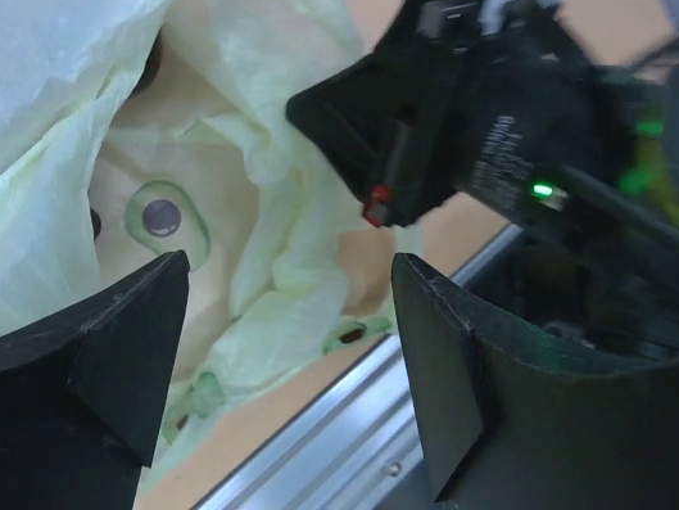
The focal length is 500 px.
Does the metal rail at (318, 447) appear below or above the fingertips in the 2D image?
below
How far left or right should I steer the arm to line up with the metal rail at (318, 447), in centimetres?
1.2 centimetres to the right
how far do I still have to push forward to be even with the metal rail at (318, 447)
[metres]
0.005 metres
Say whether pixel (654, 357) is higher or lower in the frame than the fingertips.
lower
